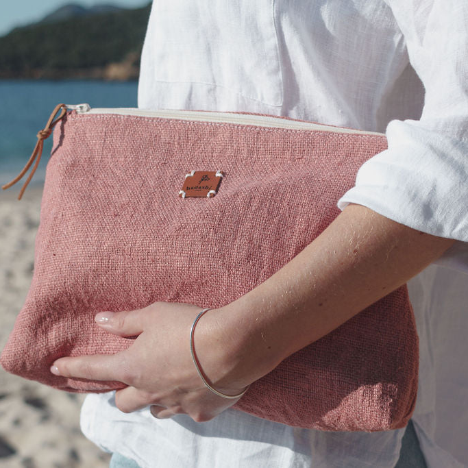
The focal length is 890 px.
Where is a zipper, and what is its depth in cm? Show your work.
Location: (218, 117)
Opposite edges: (66, 106), (380, 134)
Size in the image = √((380 - 66)² + (134 - 106)²) = 315 px
True size ≈ 23.0 cm
Depth = focal length × true size / size in the image = 890 × 23.0 / 315 = 65.0 cm
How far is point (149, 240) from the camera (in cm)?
62.6
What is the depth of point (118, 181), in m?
0.669
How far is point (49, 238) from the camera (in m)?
0.680
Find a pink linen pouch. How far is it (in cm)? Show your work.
Location: (205, 257)
Opposite edges: (46, 189), (416, 341)
Size in the image = √((416 - 46)² + (341 - 189)²) = 400 px
True size ≈ 28.1 cm
Depth = focal length × true size / size in the image = 890 × 28.1 / 400 = 62.5 cm
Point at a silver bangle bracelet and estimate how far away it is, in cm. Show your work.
Location: (199, 363)
Opposite edges: (191, 325), (223, 397)
Size in the image = √((223 - 191)² + (397 - 325)²) = 79 px
True size ≈ 5.0 cm
Depth = focal length × true size / size in the image = 890 × 5.0 / 79 = 56.3 cm
